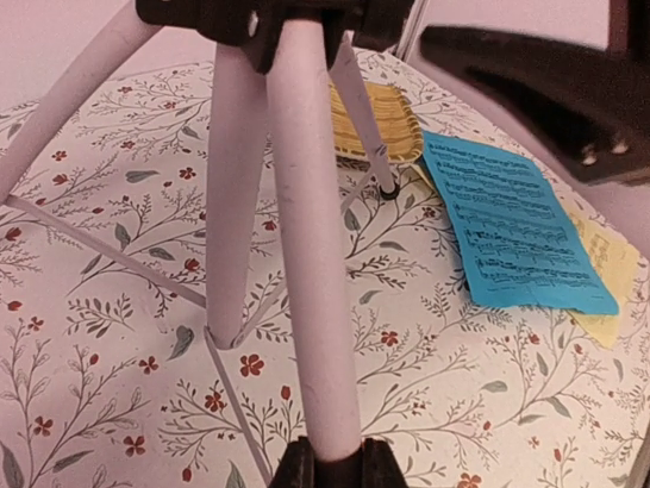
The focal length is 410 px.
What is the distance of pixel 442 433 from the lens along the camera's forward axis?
250mm

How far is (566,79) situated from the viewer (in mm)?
81

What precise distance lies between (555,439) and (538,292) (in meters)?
0.146

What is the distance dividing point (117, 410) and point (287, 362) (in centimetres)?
11.7

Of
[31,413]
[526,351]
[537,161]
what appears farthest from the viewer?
[537,161]

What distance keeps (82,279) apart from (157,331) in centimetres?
7.6

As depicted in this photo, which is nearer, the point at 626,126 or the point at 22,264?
the point at 626,126

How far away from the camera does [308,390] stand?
82 millimetres

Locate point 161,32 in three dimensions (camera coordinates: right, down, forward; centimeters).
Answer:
(-21.8, -28.0, 46.0)

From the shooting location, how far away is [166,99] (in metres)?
0.448

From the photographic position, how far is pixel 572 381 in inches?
11.83

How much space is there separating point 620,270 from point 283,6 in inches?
21.14

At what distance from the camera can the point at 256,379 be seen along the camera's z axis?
25.2 centimetres

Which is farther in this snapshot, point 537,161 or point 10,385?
point 537,161

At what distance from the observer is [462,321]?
32.0 centimetres

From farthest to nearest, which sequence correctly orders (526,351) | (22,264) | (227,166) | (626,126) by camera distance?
(526,351) → (22,264) → (227,166) → (626,126)

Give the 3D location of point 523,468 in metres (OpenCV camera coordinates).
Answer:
(0.143, 0.163, 0.240)

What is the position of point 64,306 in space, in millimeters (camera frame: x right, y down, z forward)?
(-187, 44, 248)

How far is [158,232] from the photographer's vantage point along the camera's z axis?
313 mm

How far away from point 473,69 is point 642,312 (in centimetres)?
47.0

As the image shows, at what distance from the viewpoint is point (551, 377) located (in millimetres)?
299

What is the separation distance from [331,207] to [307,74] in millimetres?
27

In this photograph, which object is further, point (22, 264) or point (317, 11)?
point (22, 264)
